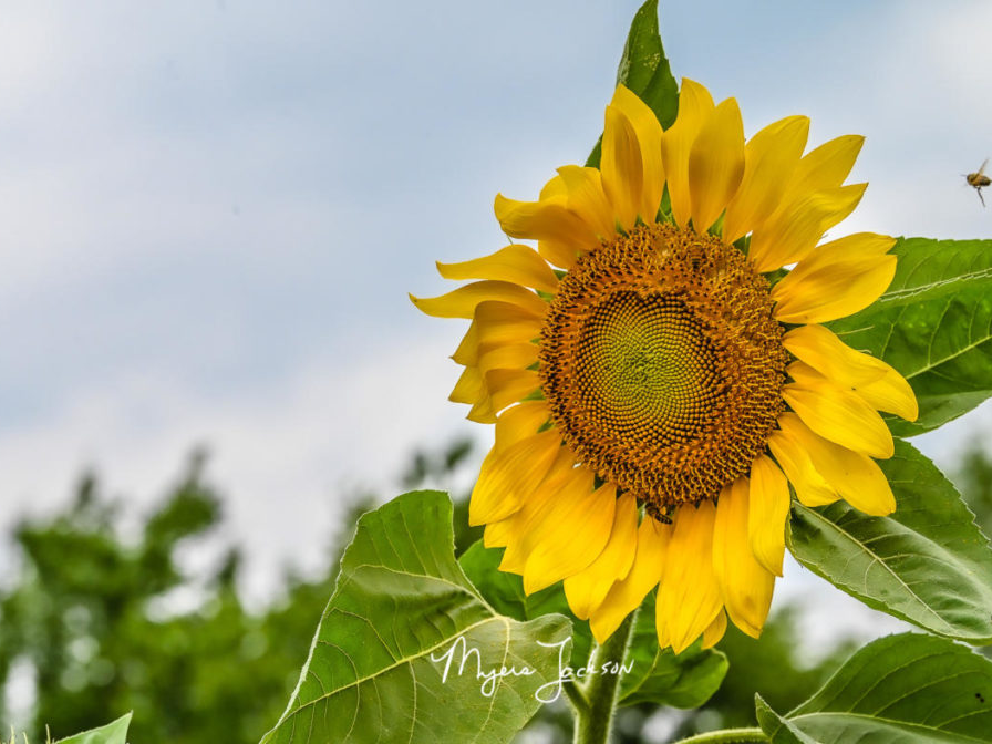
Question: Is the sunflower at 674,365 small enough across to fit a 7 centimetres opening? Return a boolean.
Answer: false

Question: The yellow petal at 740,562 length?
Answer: 4.8 centimetres

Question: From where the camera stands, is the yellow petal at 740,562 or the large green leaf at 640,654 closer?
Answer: the yellow petal

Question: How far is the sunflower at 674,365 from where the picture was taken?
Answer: 56.5 centimetres

